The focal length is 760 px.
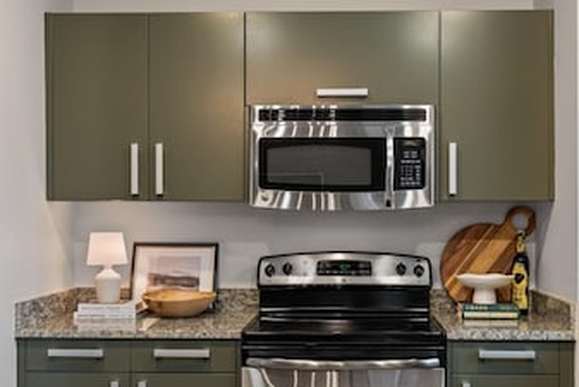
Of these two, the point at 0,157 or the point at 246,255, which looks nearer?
the point at 0,157

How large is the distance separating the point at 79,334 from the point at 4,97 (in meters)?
0.89

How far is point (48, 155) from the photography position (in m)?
3.18

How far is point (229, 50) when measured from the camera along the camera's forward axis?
10.4 ft

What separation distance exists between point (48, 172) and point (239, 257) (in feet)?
2.91

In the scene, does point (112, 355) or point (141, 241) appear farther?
point (141, 241)

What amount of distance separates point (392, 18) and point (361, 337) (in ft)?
4.30

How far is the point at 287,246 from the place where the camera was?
3.43 metres

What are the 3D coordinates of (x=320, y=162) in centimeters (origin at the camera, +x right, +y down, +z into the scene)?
(13, -12, 311)

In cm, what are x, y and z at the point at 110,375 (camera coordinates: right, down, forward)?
(-66, 67, 282)

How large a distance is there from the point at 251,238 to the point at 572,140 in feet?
4.75

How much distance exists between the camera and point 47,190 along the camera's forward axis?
3177 millimetres

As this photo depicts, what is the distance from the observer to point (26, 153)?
298cm

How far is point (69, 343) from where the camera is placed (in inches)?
111

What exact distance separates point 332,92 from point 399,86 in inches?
10.8

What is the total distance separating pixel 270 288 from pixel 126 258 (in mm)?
624

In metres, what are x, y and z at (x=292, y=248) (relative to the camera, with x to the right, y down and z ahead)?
(0.02, 0.25, 3.43)

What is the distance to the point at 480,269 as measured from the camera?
3.32 meters

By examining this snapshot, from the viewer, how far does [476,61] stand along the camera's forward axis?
3.09m

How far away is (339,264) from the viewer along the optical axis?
3.26 metres

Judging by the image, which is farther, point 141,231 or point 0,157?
point 141,231
